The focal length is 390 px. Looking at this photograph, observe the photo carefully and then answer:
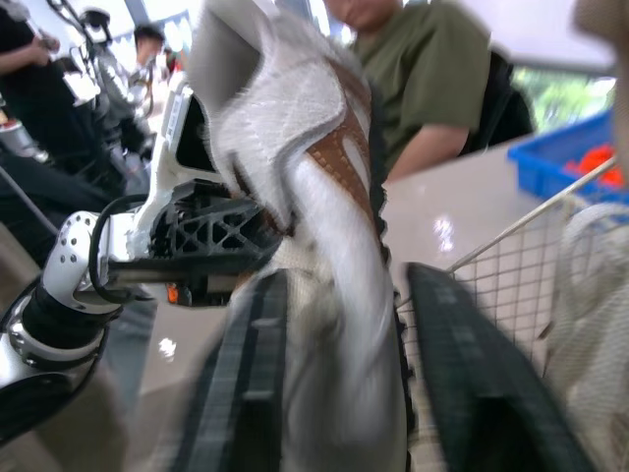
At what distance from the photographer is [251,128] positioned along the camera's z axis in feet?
0.327

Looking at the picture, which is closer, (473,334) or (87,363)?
(473,334)

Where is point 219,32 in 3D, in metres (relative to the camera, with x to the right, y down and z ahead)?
(-0.028, -0.062, 0.116)

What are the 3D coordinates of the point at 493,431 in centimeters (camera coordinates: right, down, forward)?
(2.9, 3.1, 6.2)

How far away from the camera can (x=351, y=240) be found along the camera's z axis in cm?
8.7

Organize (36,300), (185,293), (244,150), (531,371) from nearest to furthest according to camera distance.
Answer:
1. (531,371)
2. (244,150)
3. (185,293)
4. (36,300)

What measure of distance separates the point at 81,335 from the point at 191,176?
185 millimetres

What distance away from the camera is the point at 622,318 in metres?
0.161

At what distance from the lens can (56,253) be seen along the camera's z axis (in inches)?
10.85

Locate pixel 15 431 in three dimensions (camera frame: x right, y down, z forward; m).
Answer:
(-0.237, 0.155, 0.306)

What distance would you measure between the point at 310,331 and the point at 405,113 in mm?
754

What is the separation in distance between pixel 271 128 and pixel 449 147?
0.710 meters

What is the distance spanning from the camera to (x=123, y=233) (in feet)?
0.830

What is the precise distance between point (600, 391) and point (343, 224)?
16.7cm

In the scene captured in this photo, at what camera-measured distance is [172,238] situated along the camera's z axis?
172mm

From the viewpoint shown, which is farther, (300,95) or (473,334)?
(300,95)

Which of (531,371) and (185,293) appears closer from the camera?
(531,371)

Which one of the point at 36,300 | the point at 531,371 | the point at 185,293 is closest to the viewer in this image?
the point at 531,371

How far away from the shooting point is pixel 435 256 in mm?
449

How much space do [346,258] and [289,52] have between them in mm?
61

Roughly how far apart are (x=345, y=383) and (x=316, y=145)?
2.20 inches

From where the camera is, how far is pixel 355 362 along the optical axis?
0.083 m

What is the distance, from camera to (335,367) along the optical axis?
85 millimetres
